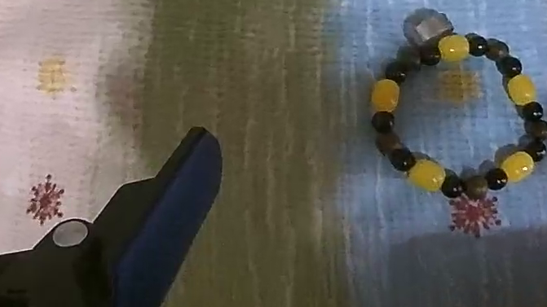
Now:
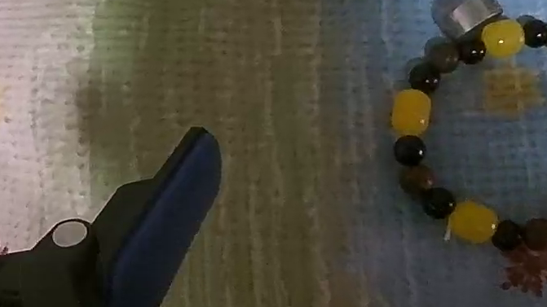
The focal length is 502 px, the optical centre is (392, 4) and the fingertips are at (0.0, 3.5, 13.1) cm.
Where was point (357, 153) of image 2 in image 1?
[345, 122]
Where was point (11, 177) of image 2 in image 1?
[71, 134]
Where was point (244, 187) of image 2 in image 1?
[263, 141]
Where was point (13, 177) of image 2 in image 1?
[73, 135]
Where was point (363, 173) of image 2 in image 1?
[349, 136]
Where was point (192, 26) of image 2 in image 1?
[230, 27]
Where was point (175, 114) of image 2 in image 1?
[215, 88]
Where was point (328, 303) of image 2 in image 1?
[321, 228]
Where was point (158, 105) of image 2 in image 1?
[203, 80]
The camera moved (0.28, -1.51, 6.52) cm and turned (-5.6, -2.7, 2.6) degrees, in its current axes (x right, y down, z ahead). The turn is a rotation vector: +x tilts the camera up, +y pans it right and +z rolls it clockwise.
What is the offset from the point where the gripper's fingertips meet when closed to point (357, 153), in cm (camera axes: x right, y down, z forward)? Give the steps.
Same point in image 1: (345, 122)
Lens distortion: small
Without the rotation = (345, 122) rotated by (5.6, 2.7, -2.6) degrees = (374, 72)
Shift in y = 72 - 153 = -81 px
Pixels from centre = 72 - 4 = 68 px
Depth = (focal length * move down - pixels from centre * move ahead) / shift = (502 * (-1.51) - 68 * 6.52) / (-81) = (-758.02 - 443.36) / (-81) = -1201.38 / (-81) = 14.8 cm
Right of the camera: about -1.1 cm
Down from the camera: about 4.6 cm
From the fingertips = (right, down, depth) - fingertips = (-1.1, 4.6, 14.8) - (0.0, 3.5, 13.1) = (-1.1, 1.1, 1.7) cm
Between the fingers? maybe
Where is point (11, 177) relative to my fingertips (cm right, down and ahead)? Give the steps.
Same point in image 1: (71, 134)
Lens distortion: too large to triangulate
Depth by eye: about 12.9 cm
Right of the camera: about -13.2 cm
Down from the camera: about 6.0 cm
From the fingertips = (right, down, depth) - fingertips = (-13.2, 6.0, 12.9) - (0.0, 3.5, 13.1) = (-13.2, 2.5, -0.2) cm
Between the fingers? no
